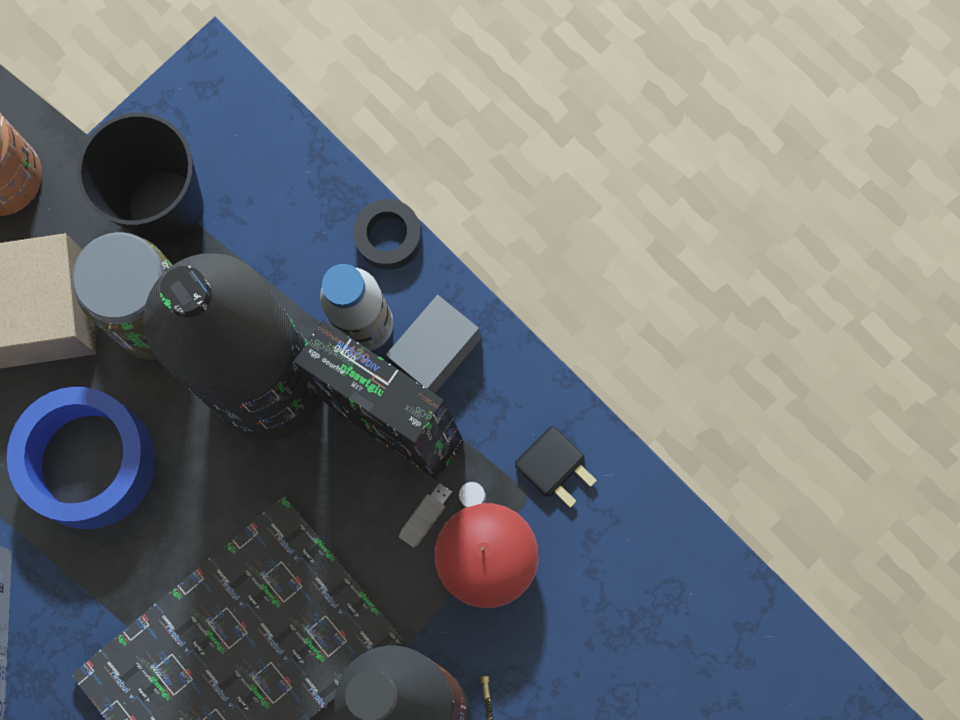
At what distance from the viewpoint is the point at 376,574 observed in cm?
156.3

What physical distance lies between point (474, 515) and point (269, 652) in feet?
0.621

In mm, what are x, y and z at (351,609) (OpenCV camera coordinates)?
(-96, 187, 1542)

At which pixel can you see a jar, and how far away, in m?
(119, 286), 1.485 m

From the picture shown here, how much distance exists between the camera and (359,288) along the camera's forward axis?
58.20 inches

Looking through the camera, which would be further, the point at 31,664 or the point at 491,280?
the point at 491,280

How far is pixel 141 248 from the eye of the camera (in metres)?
1.489

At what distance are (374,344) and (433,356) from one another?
5.4 centimetres

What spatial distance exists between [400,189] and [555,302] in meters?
0.230

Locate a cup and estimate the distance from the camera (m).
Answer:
(142, 177), 1.632 m

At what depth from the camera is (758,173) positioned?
2.407 metres

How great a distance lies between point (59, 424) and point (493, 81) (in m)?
0.999

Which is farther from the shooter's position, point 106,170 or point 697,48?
point 697,48

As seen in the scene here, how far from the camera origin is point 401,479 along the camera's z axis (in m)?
1.576

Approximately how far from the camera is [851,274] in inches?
93.48

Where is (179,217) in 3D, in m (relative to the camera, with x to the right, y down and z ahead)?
(-0.228, -0.108, 1.561)

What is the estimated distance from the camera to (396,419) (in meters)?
1.414

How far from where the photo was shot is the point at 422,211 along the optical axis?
242.7 cm

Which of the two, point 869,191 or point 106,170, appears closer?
point 106,170
